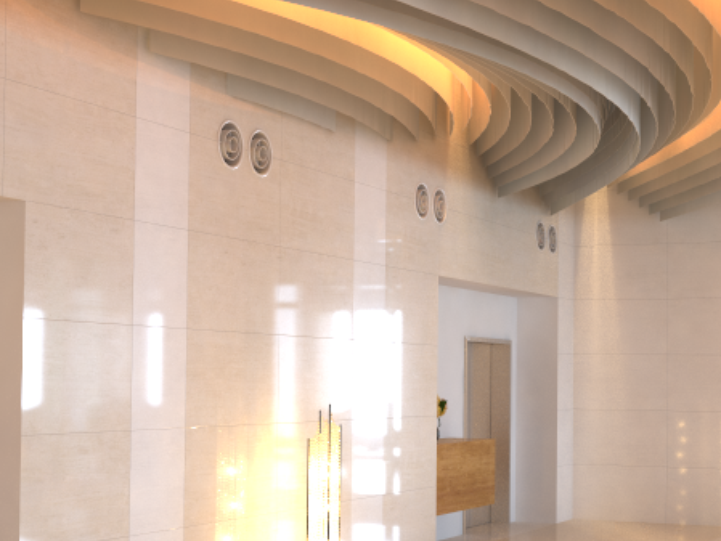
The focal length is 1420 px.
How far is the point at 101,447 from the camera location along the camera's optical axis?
8588 mm

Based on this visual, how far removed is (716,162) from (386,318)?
3.85m

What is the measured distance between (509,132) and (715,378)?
4.62 metres

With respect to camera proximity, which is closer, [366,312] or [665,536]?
[366,312]

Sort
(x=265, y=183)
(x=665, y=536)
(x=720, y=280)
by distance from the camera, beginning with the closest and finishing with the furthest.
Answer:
(x=265, y=183)
(x=665, y=536)
(x=720, y=280)

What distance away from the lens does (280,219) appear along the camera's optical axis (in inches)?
417

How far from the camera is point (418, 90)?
11.6 m

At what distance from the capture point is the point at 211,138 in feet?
32.0

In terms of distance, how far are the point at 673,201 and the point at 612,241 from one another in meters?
1.19

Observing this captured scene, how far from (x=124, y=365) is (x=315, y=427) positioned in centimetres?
251

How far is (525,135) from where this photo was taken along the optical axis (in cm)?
1232

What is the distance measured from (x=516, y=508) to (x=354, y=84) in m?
7.23

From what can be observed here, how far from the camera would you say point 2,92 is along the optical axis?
7.91 meters

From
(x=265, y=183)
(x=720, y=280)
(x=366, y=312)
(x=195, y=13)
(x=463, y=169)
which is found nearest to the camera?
(x=195, y=13)

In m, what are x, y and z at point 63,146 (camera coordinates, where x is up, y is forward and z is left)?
(0.70, 8.35, 1.70)

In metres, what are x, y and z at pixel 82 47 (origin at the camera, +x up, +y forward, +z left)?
(1.30, 8.55, 1.62)

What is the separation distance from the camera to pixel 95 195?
8.61 meters

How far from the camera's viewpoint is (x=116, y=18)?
28.4ft

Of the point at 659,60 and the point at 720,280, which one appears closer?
the point at 659,60

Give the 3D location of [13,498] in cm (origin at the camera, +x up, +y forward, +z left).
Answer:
(-126, 794, 191)

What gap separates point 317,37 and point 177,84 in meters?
1.04

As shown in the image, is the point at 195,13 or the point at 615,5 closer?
the point at 615,5

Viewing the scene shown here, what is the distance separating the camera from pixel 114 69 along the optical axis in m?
8.82
